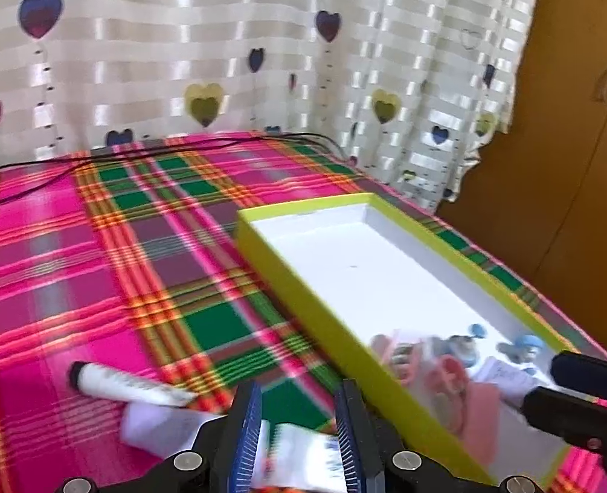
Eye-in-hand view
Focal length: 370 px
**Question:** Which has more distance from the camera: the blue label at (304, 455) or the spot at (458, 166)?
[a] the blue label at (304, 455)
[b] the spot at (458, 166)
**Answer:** b

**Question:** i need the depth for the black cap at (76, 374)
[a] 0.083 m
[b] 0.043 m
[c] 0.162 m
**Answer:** c

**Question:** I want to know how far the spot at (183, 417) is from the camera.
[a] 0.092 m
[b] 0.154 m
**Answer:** b

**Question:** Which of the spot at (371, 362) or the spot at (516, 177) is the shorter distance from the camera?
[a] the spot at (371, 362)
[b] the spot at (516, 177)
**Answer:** a

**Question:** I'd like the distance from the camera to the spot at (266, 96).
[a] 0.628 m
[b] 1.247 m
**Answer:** a

